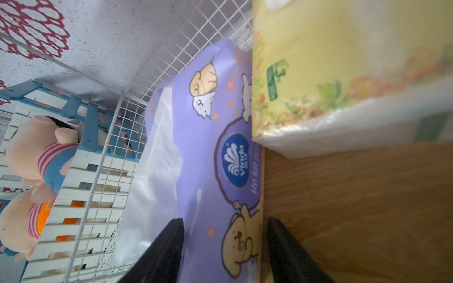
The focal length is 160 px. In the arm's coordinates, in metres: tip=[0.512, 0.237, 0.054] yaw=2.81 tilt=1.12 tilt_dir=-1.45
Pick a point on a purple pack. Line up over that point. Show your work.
Purple pack: pixel (219, 185)
Going straight down, the gripper lands at: (225, 229)
Error right in the picture ~ 0.015 m (measured in the arm's xy plane; from this camera angle, the point appears left of the landing spot)
Error up in the picture ~ 0.019 m
Picture right, in the arm's axes = (cos(yaw), sin(yaw)) = (cos(2.81), sin(2.81)) = (-0.946, 0.326)
Picture up, in the arm's axes = (-sin(yaw), cos(yaw)) = (-0.326, -0.946)
Move = error right * picture right + error up * picture up = 0.015 * (-0.946, 0.326) + 0.019 * (-0.326, -0.946) = (-0.020, -0.013) m
Goal = tip + move = (0.512, 0.237) + (-0.020, -0.013) = (0.492, 0.224) m
Distance to move = sqrt((-0.020)**2 + (-0.013)**2) = 0.024 m
Lined up to begin with (within 0.02 m)? 0.024 >= 0.02, so no
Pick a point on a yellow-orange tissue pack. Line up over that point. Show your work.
Yellow-orange tissue pack: pixel (353, 84)
Going straight down, the gripper lands at: (225, 229)
Error right in the picture ~ 0.078 m
Error up in the picture ~ 0.038 m
Picture right, in the arm's axes = (cos(yaw), sin(yaw)) = (cos(2.81), sin(2.81)) = (-0.946, 0.326)
Picture up, in the arm's axes = (-sin(yaw), cos(yaw)) = (-0.326, -0.946)
Move = error right * picture right + error up * picture up = 0.078 * (-0.946, 0.326) + 0.038 * (-0.326, -0.946) = (-0.086, -0.011) m
Goal = tip + move = (0.512, 0.237) + (-0.086, -0.011) = (0.426, 0.226) m
Distance to move = sqrt((-0.086)**2 + (-0.011)**2) = 0.087 m
Lined up to begin with (within 0.02 m)? 0.087 >= 0.02, so no
